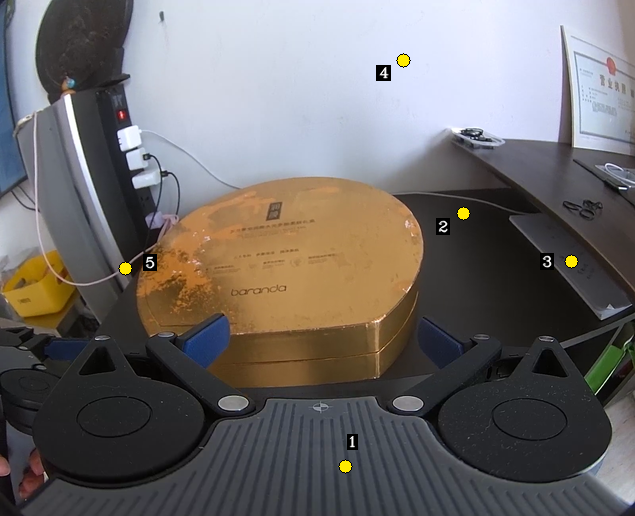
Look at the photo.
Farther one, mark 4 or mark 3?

mark 4

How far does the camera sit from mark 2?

23.5 in

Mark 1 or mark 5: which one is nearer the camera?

mark 1

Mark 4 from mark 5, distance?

31.0 in

